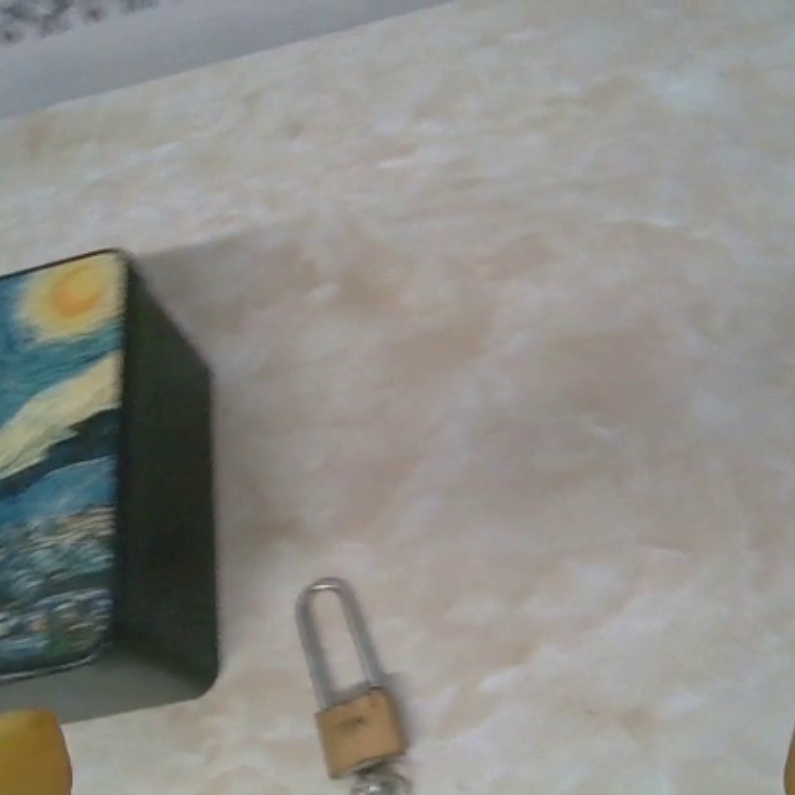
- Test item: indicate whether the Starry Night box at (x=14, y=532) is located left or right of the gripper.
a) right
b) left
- b)
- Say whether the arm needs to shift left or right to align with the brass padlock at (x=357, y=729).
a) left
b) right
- a)
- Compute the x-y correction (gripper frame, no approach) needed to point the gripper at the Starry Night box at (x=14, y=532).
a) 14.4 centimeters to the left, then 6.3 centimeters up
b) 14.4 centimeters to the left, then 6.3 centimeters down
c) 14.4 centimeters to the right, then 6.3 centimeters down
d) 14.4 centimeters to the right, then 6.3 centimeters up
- b)
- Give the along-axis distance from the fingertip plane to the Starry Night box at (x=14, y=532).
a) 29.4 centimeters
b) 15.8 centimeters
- b)
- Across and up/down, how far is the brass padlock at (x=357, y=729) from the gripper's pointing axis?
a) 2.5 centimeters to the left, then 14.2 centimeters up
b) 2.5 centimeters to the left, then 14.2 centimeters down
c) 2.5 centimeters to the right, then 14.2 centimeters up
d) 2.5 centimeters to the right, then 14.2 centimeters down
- b)
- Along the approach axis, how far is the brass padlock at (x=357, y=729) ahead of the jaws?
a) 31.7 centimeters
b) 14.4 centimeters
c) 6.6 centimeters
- b)
